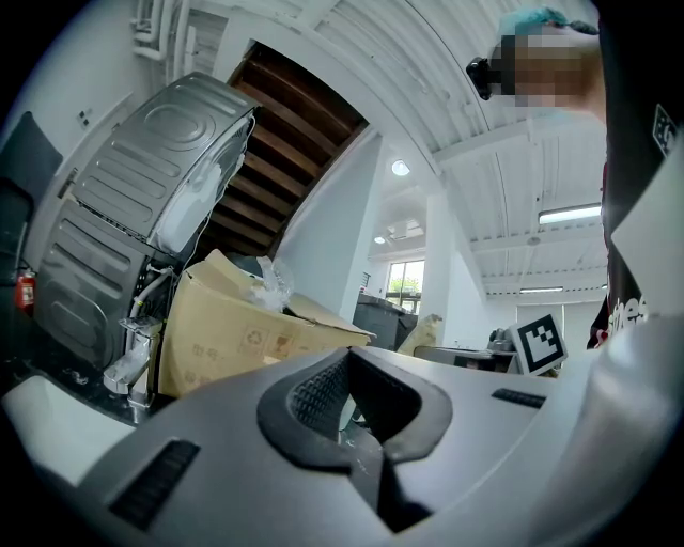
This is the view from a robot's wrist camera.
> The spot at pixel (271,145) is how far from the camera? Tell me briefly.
Seen from the camera, the spot at pixel (271,145) lies at a depth of 3.9 feet.
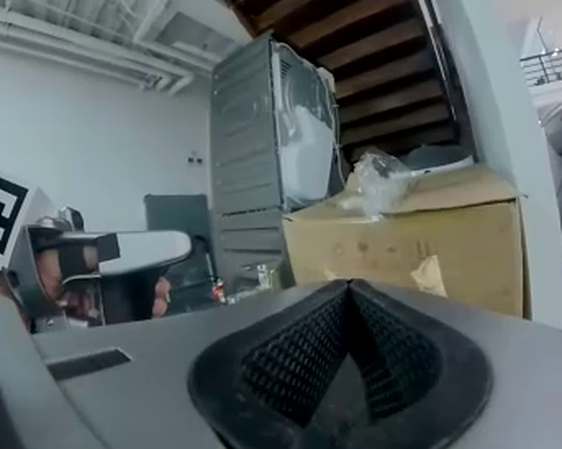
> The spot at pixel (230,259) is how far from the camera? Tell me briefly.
Seen from the camera, the spot at pixel (230,259) lies at a depth of 4.2 feet.
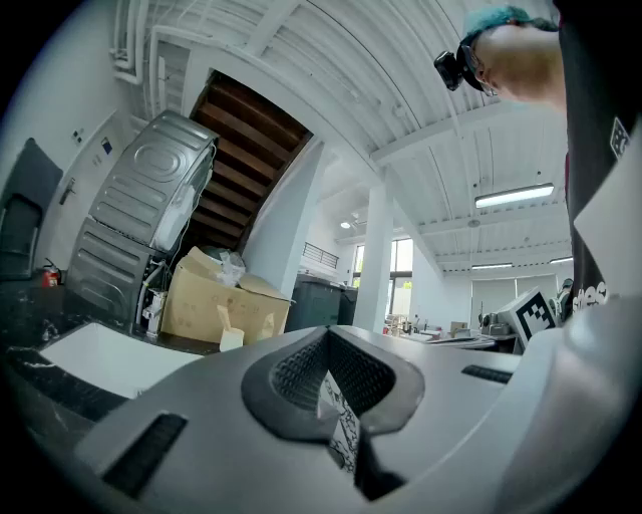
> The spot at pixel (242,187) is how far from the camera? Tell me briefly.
Seen from the camera, the spot at pixel (242,187) lies at a depth of 5.6 feet.
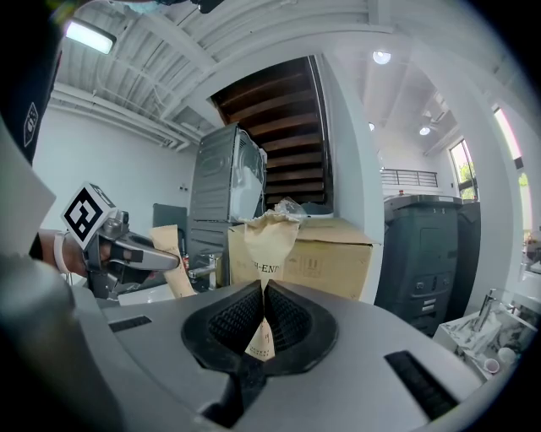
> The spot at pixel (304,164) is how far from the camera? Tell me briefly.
Seen from the camera, the spot at pixel (304,164) lies at a depth of 5.9 feet.
